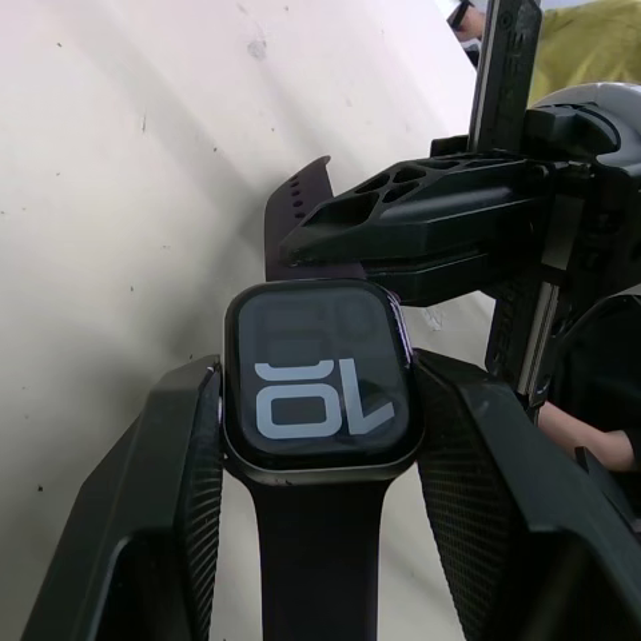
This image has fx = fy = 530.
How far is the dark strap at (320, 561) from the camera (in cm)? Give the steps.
Real size: about 2.0 cm
Opposite edges: (260, 562), (376, 561)
Size in pixels = sqrt((376 - 260)^2 + (562 - 561)^2) = 116 px
Depth = focal length * real size / size in pixels = 530 * 2.0 / 116 = 9.1 cm
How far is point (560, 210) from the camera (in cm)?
13.8
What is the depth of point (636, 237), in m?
0.13
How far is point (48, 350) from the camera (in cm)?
13.5
